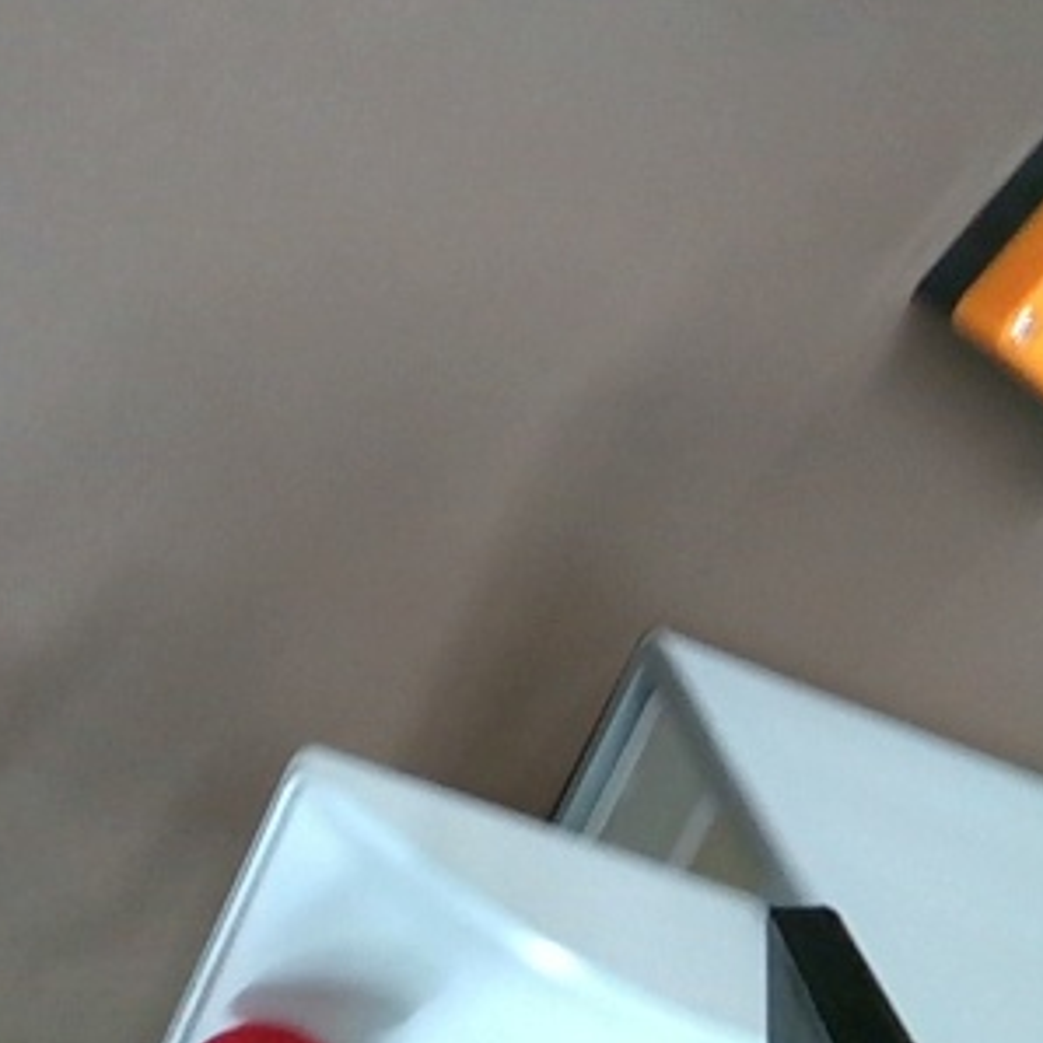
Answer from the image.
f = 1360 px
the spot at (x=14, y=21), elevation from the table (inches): 0.0
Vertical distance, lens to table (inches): 16.2
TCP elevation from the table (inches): 10.7
